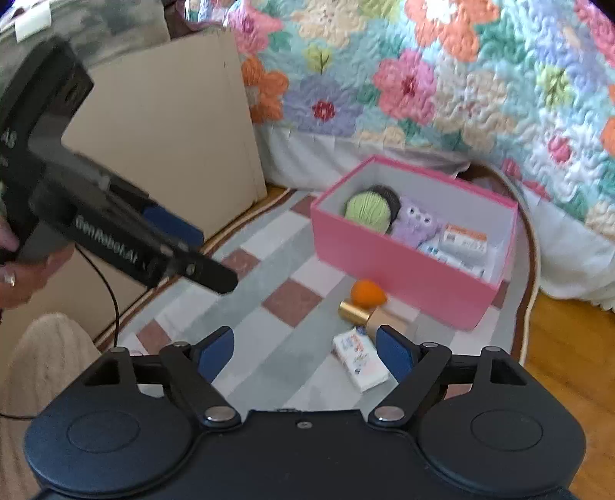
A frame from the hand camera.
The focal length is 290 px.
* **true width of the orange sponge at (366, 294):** 5.3 cm
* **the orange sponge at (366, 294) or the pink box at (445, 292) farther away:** the orange sponge
